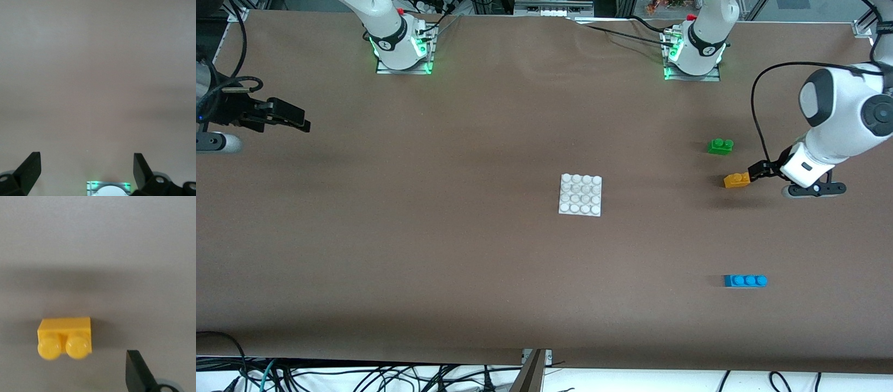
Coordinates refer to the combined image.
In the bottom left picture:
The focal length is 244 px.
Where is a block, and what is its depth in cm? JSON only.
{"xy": [64, 339], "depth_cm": 28.7}
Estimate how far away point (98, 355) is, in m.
0.325
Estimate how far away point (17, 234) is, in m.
0.302
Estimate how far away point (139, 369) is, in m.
0.123
